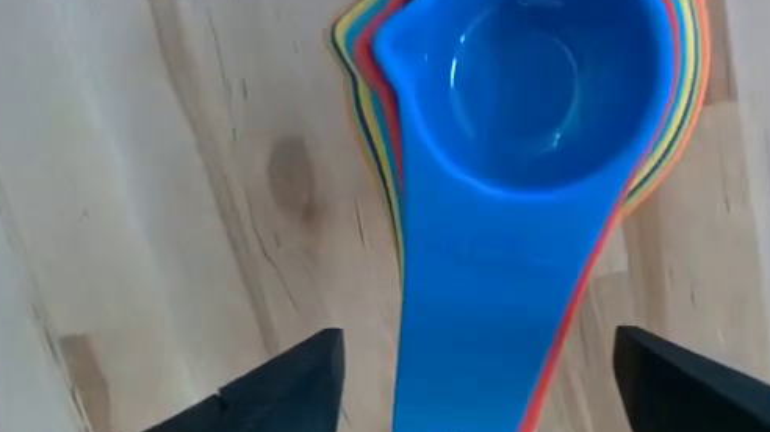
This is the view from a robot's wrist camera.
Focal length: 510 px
The blue cup: offset from the fingertips, in the hand frame? Answer: About 0.8 cm to the right, 5.8 cm up and 1.8 cm forward.
